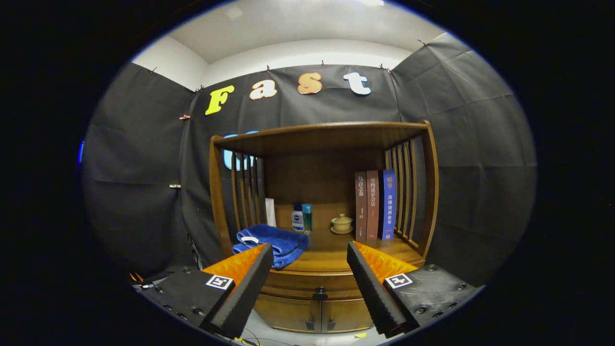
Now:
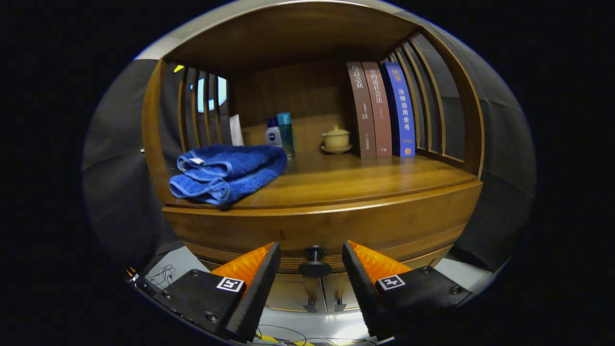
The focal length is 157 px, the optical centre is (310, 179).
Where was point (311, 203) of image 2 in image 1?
[321, 272]
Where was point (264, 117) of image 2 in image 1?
[291, 200]
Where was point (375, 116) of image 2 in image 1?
[368, 215]
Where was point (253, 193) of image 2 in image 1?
[291, 263]
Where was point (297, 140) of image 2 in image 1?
[314, 220]
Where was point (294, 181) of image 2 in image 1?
[313, 258]
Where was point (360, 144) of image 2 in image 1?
[356, 232]
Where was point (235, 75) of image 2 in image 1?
[268, 157]
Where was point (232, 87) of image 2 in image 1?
[267, 167]
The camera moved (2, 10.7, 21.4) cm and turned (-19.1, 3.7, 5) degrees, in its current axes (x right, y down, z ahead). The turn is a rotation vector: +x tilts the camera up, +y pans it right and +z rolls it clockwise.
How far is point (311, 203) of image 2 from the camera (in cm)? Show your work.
In image 1: (321, 272)
Lens distortion: too large to triangulate
Depth by eye ~ 16.6 cm
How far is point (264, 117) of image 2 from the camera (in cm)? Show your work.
In image 1: (291, 200)
Lens distortion: too large to triangulate
Depth by eye ~ 45.9 cm
